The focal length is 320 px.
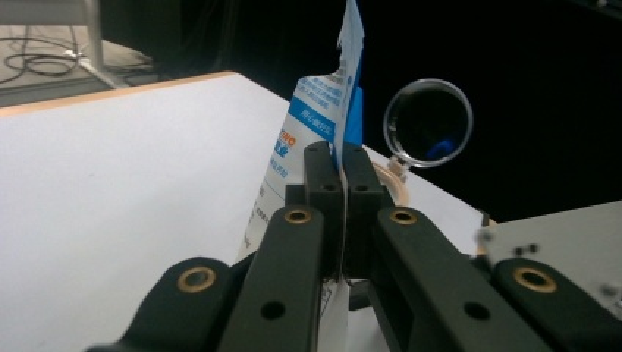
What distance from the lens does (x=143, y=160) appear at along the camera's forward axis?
0.351 metres

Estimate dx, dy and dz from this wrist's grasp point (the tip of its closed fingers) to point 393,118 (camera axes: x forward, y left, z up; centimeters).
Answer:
(20.5, -7.7, 5.3)

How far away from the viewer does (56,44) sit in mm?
1827

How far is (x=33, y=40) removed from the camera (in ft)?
5.877

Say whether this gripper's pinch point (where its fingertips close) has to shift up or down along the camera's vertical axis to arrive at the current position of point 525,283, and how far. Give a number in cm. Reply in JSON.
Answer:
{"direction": "down", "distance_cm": 2.5}

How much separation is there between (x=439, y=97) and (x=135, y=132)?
34.4 cm

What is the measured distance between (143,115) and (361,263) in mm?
418

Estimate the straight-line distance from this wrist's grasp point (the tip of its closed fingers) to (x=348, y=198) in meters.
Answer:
0.024

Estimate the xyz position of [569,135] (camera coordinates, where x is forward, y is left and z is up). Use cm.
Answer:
(101.1, -83.0, 13.1)

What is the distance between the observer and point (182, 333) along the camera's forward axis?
0.159 ft

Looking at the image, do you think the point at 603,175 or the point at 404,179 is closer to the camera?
the point at 404,179

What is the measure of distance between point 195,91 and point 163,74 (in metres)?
1.622

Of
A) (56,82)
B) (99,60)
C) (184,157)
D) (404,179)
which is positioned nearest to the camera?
(404,179)

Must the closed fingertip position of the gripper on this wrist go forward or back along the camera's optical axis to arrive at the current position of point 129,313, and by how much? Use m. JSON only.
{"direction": "forward", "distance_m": 0.117}

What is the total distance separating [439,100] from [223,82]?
407 mm

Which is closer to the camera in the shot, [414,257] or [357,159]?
[414,257]

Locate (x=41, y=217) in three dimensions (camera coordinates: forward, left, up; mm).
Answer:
(260, 221, -34)

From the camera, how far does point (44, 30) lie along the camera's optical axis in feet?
6.198

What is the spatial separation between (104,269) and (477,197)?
50.95 inches

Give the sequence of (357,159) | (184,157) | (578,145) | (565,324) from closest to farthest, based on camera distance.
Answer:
(565,324), (357,159), (184,157), (578,145)

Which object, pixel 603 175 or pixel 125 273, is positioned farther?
pixel 603 175

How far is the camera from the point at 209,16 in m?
1.545

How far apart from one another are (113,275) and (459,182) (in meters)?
1.250

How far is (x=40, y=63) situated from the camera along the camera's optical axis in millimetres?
1636

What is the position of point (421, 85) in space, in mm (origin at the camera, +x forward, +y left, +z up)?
(292, -102, 84)

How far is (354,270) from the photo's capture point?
0.090 m

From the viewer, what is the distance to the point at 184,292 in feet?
0.185
